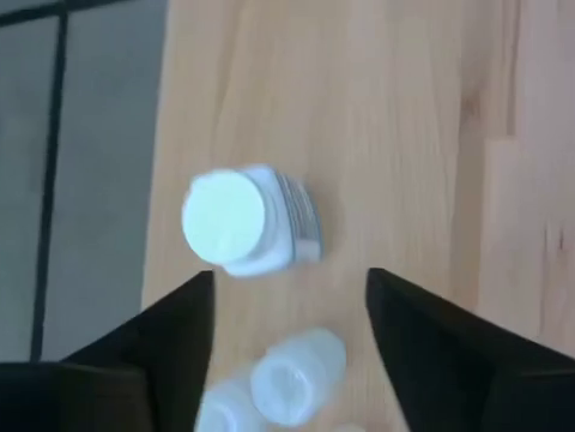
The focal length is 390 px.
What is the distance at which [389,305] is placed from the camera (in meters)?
0.09

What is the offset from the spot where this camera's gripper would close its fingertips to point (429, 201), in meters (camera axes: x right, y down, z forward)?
(0.075, -0.028, 0.105)

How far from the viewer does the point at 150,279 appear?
270 mm

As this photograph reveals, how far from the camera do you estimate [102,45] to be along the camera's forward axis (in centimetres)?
156.1

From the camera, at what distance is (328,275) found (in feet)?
0.75

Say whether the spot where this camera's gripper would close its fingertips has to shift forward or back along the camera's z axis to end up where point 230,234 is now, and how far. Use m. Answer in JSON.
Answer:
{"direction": "forward", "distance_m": 0.050}

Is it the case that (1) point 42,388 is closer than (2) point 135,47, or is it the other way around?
(1) point 42,388

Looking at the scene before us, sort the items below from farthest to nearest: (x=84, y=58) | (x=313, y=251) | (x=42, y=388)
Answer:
1. (x=84, y=58)
2. (x=313, y=251)
3. (x=42, y=388)

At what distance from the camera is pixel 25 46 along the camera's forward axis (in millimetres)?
1787

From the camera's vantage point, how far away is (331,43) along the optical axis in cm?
23.9

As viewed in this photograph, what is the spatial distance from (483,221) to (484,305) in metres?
0.07

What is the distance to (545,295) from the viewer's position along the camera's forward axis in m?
0.32

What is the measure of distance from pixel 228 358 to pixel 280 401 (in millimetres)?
82

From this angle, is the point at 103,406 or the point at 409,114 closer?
the point at 103,406

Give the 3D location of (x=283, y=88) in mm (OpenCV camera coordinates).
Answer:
(-3, -81, 247)

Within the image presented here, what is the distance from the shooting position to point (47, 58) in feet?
5.59

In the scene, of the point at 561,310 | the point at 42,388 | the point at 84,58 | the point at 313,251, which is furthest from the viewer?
the point at 84,58

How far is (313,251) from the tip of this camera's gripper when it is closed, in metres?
0.11

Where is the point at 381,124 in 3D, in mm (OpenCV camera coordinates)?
(53, -52, 226)

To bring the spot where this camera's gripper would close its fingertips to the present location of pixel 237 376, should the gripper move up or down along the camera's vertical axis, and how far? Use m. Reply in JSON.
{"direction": "down", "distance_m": 0.069}

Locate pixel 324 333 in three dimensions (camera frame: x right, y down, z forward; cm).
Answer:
(2.0, 6.6, 22.2)

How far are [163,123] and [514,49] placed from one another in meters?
0.29

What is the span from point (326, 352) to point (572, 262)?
0.23 m

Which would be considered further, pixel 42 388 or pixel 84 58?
pixel 84 58

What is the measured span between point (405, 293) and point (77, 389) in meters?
0.07

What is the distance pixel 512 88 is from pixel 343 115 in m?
0.19

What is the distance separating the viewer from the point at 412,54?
223 millimetres
